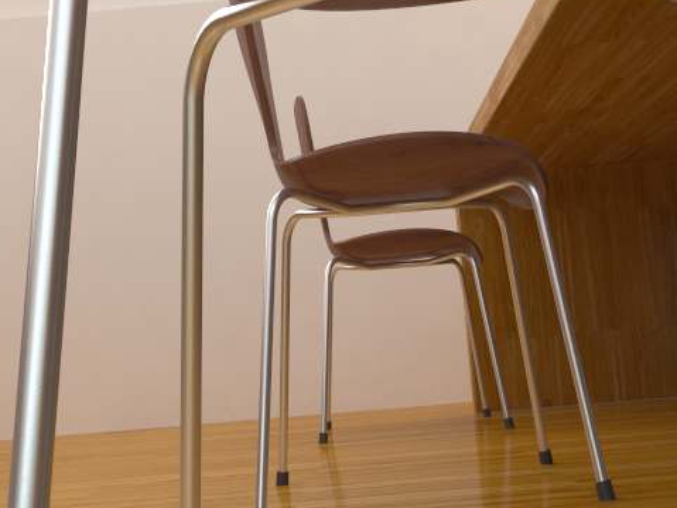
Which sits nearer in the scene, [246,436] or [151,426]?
[246,436]

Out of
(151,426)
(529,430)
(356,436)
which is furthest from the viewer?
(151,426)

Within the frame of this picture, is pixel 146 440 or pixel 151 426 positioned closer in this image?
pixel 146 440

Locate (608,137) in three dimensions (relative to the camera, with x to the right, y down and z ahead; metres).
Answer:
(0.55, -0.24, 2.55)

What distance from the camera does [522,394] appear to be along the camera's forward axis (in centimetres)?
295

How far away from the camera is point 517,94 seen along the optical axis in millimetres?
2007

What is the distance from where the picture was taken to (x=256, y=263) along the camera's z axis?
3.57 metres

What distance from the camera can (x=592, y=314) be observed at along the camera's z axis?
2963 mm

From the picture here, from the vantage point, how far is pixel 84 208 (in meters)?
3.58

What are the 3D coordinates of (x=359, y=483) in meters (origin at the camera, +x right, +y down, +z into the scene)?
(0.03, 0.30, 1.65)

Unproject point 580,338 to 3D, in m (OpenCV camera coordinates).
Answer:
(0.57, 0.20, 2.96)

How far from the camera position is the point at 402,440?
2316mm

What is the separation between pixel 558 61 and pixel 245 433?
1427mm

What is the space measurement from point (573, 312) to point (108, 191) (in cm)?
140

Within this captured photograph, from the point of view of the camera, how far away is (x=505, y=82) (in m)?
1.97

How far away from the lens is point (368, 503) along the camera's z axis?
1432mm

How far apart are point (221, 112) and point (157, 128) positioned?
188 millimetres

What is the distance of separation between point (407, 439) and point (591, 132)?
2.29 feet

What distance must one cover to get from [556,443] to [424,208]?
24.9 inches

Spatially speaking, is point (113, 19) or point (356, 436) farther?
point (113, 19)

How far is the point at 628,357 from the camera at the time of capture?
2956 millimetres

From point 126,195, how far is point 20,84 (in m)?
0.45

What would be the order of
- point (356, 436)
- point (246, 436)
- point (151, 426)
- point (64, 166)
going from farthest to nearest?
point (151, 426) > point (246, 436) > point (356, 436) > point (64, 166)
